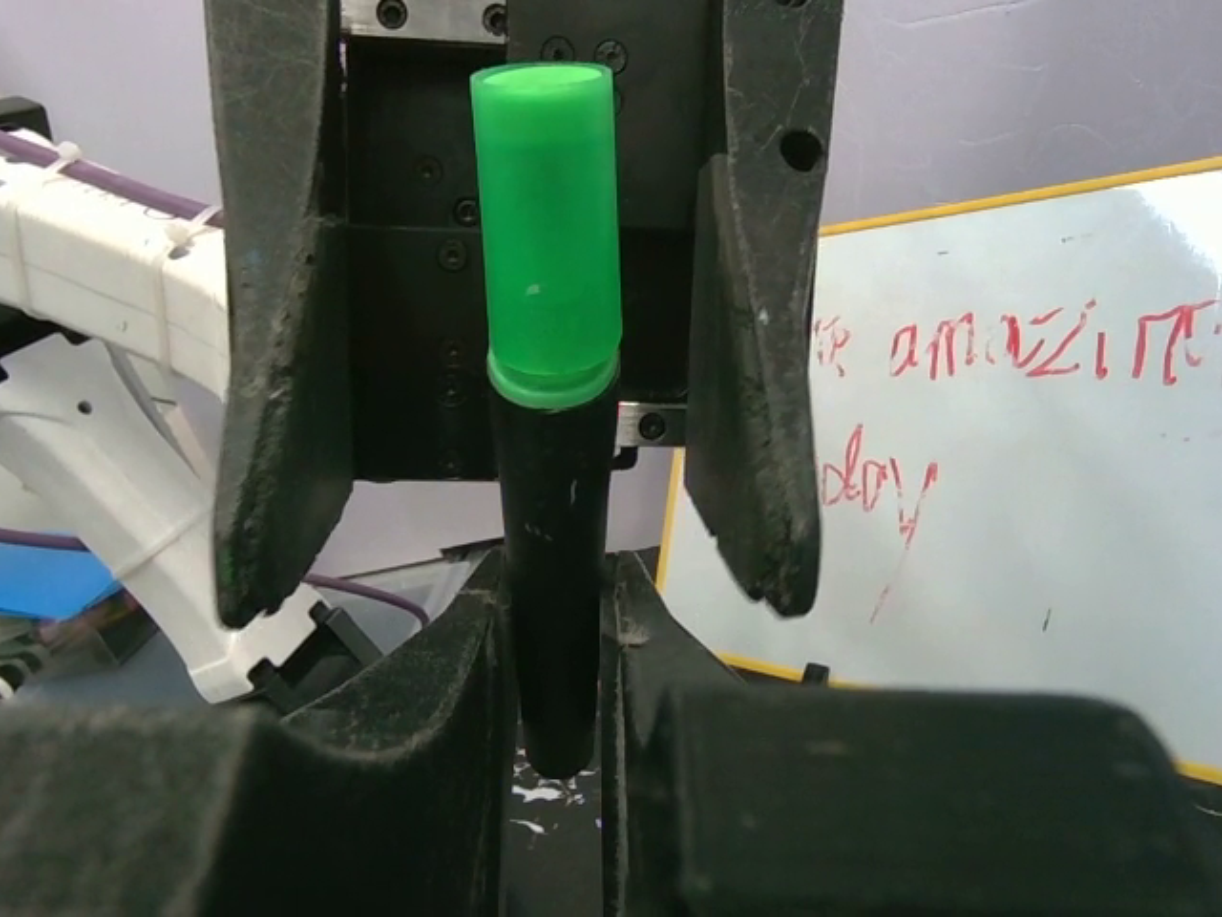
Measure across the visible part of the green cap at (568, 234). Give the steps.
Real span ≈ 1.4 cm
Edges: (484, 237), (618, 233)
Apparent span = √((618 - 484)² + (237 - 233)²) = 134 px
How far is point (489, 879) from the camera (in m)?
0.088
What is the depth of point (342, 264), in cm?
13.0
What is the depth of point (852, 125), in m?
0.566
